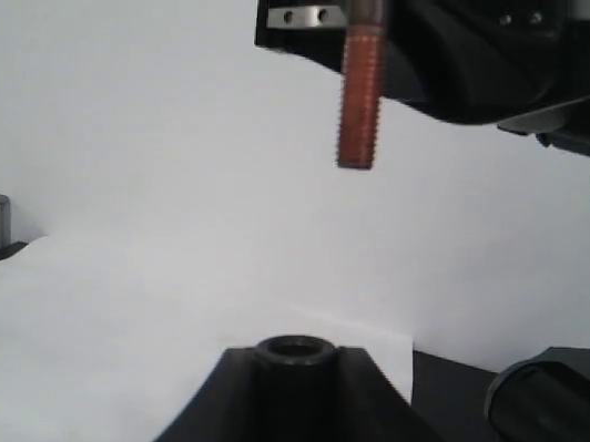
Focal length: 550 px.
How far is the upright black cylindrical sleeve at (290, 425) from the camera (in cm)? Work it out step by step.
True size ~ 1.5 cm
Edges: (257, 425), (336, 425)
Size in the image = 336 - 257 = 79 px
Distance from the camera = focal length * true size / size in the image = 550 * 1.5 / 79 = 10.4 cm
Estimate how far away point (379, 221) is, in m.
0.709
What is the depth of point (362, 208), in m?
0.710
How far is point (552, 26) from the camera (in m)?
0.151
